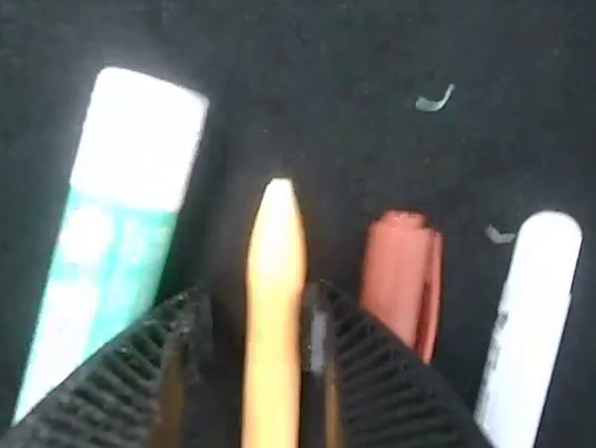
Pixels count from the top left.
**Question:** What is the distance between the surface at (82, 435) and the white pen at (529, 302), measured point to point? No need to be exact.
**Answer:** 9cm

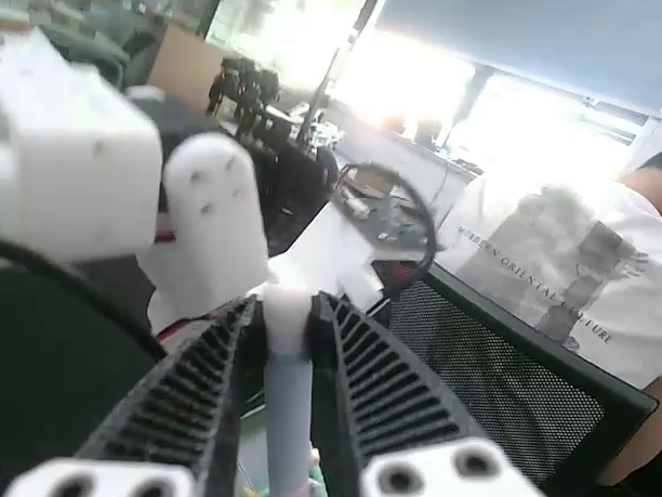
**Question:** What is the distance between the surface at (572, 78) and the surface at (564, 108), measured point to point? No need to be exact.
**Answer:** 17cm

